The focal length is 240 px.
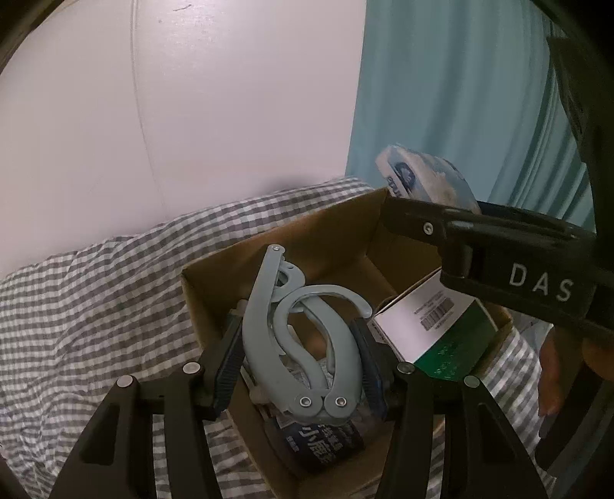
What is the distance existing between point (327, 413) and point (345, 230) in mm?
187

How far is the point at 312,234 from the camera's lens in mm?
212

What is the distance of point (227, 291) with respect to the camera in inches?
7.87

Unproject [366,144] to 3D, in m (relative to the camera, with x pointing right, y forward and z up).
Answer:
(0.131, 0.412, 0.232)

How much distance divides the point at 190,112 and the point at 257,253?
0.218 meters

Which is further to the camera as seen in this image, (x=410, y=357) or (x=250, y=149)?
(x=250, y=149)

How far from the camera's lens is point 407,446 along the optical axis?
0.141 feet

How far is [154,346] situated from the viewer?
0.227 m

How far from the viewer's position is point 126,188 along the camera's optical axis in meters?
0.257

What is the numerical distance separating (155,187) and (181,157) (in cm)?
5.7

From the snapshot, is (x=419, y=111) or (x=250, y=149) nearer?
(x=250, y=149)

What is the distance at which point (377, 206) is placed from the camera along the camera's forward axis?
0.773ft

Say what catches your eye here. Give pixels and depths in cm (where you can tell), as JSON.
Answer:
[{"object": "bed", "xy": [85, 315]}, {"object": "plain pale wall", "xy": [211, 115], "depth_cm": 25.2}]

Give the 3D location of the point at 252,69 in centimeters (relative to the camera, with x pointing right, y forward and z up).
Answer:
(-6.1, 22.6, 24.9)

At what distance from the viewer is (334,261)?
267mm

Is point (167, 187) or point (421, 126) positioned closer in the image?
point (167, 187)

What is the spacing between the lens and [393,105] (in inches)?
15.70

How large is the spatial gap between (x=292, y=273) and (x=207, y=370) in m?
0.075
